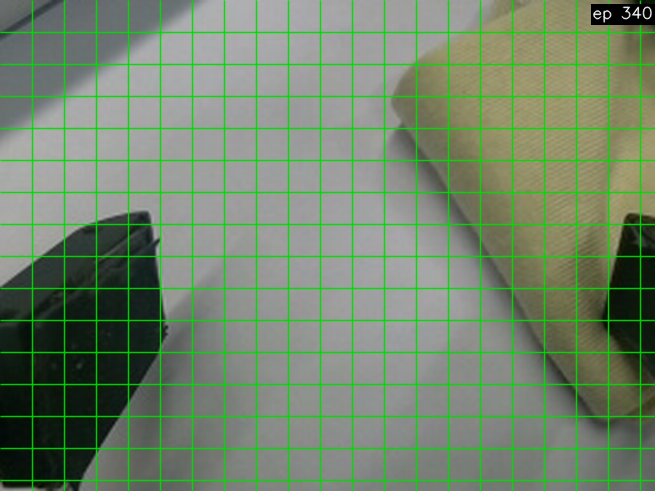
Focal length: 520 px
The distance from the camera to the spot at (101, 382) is 7 centimetres.
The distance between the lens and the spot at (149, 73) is 14 centimetres.
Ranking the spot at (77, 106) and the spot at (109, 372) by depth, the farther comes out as the spot at (77, 106).
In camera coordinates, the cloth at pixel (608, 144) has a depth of 9 centimetres.
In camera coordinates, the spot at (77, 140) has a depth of 13 centimetres.
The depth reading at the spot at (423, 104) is 11 centimetres.
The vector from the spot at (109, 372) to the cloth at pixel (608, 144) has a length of 9 centimetres.
